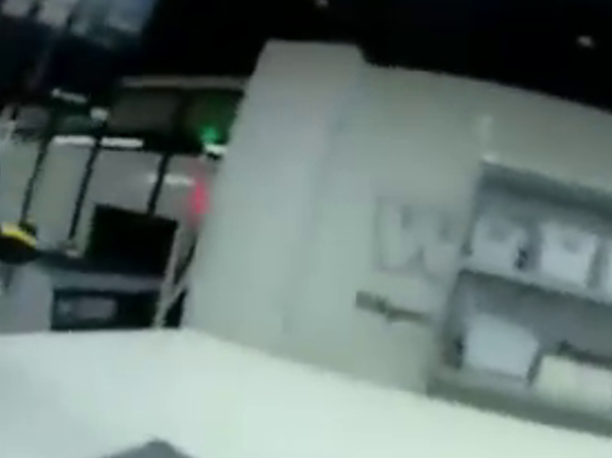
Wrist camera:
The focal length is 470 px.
(1) Compute the depth difference, pixel column 595, row 272 minus pixel column 123, row 454.
Solution: 1.53 m
(2) Compute the depth difference, pixel column 546, row 312 minus pixel column 448, row 296.
Solution: 0.37 m
(3) What's the range from the camera to pixel column 506, row 196?
Solution: 2.69 m
(4) Calculate the distance from pixel column 448, row 296 to pixel column 308, row 152.
Solution: 1.36 m
(5) How far back from the lens is pixel column 308, row 152?
Solution: 3.01 m
(6) Between pixel column 546, row 312 and pixel column 123, row 454, how far is it?
Solution: 2.65 m
